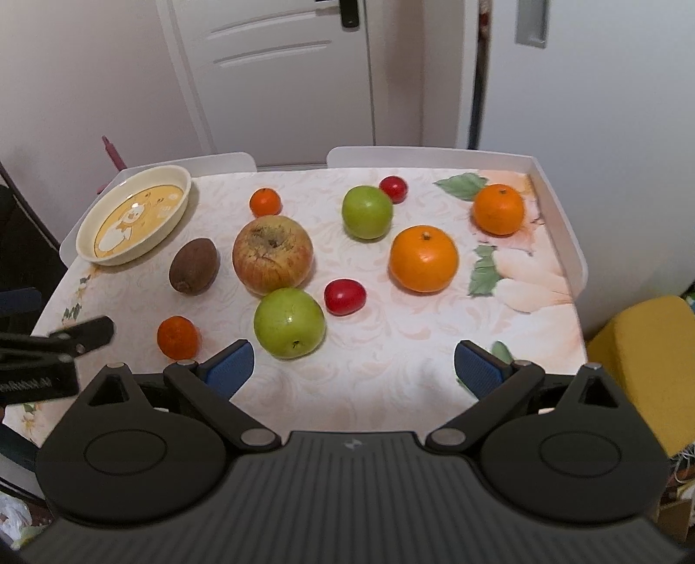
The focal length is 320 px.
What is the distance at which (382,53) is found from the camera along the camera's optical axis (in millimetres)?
986

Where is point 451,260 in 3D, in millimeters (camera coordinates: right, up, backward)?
(83, 6, -261)

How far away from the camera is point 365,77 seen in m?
1.070

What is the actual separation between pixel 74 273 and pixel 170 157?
101.5 cm

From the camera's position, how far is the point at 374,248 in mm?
327

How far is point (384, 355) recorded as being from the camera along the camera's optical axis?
251 millimetres

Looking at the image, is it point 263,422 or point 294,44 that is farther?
point 294,44

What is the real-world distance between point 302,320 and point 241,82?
1.269m

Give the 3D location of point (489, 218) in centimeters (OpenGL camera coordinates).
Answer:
(14.1, 5.1, -30.9)

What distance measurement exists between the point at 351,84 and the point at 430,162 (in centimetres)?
91.8

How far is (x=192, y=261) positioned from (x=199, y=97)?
1.266 m

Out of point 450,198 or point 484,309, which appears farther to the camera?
point 450,198

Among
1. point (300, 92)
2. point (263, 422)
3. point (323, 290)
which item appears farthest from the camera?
point (300, 92)

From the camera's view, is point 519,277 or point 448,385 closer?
point 448,385

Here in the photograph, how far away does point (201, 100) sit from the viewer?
46.58 inches

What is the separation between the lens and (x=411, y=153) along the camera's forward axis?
1.266 feet

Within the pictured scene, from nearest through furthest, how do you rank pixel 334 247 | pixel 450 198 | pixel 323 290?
pixel 323 290 < pixel 334 247 < pixel 450 198

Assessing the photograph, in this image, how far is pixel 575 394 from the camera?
64 millimetres

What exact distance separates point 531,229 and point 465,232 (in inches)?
3.24

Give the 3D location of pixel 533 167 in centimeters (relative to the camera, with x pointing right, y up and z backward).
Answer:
(23.2, 12.9, -35.3)

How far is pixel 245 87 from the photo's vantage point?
114.1 cm

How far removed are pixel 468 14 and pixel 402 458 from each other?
442 millimetres

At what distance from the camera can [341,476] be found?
0.153 ft
